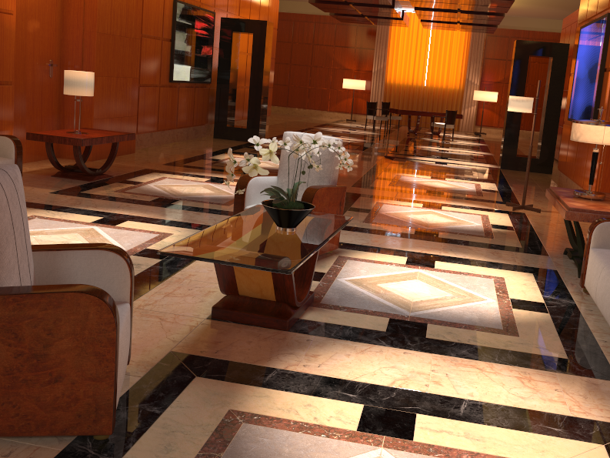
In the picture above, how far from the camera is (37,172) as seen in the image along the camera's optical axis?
8.42m

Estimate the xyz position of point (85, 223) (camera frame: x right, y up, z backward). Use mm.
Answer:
(-1928, 52, -6076)

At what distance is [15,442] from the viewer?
265cm

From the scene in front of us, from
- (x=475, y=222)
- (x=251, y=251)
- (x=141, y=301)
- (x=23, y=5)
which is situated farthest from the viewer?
(x=23, y=5)

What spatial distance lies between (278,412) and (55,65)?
7613 mm

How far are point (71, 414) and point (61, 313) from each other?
1.29 ft

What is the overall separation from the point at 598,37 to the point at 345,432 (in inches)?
308

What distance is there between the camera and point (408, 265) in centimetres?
557

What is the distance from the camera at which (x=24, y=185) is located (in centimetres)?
758

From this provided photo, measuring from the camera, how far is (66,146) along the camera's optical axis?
9704 millimetres

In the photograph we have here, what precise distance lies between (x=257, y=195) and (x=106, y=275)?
262cm

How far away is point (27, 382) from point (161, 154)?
8805 millimetres

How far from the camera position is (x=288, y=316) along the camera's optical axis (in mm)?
3987

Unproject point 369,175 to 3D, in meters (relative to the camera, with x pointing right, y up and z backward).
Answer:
(1.01, 0.83, -10.63)

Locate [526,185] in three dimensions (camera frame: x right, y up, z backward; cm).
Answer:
(284, 56, -862)

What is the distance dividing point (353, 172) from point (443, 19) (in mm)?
8785

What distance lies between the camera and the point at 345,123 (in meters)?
23.0

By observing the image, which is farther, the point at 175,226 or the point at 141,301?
the point at 175,226

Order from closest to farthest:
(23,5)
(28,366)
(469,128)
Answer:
1. (28,366)
2. (23,5)
3. (469,128)

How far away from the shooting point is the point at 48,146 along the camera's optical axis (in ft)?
26.2

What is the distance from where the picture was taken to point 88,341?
8.40ft

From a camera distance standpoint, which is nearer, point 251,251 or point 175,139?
point 251,251

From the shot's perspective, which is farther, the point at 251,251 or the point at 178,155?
the point at 178,155
